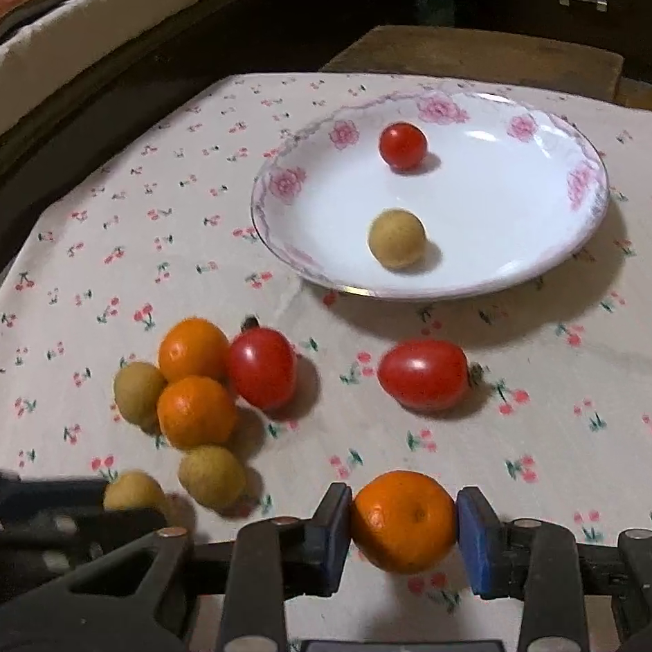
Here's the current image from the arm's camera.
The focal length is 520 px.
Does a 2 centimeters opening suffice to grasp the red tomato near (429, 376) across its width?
no

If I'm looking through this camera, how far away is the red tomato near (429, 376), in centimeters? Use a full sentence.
The camera is separated from the red tomato near (429, 376) by 19.7 centimeters.

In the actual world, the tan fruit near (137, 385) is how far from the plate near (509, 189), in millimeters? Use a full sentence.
Between the tan fruit near (137, 385) and the plate near (509, 189), the distance is 221 millimeters.

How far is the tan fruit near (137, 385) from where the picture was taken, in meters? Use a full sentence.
The distance from the camera to the tan fruit near (137, 385) is 0.211 meters.

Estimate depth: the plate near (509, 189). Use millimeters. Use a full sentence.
From where the picture was taken, the plate near (509, 189) is about 276 millimeters away.

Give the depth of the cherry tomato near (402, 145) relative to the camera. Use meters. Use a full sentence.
Seen from the camera, the cherry tomato near (402, 145) lies at a depth of 0.281 meters.

